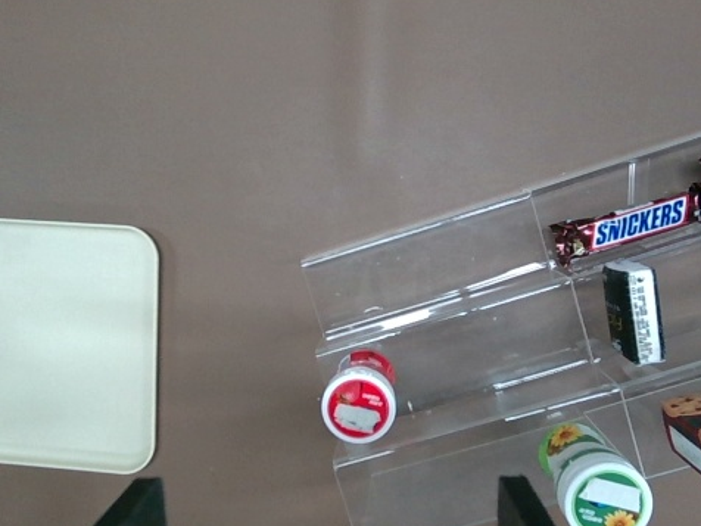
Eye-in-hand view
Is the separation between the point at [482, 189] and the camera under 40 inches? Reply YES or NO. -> YES
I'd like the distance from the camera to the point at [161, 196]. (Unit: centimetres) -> 59.7 centimetres
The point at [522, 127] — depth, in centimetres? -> 55.4 centimetres
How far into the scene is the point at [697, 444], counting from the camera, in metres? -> 0.361 metres
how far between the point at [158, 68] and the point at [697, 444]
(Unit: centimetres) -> 55.7 centimetres
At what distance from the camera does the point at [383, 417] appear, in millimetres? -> 408 millimetres
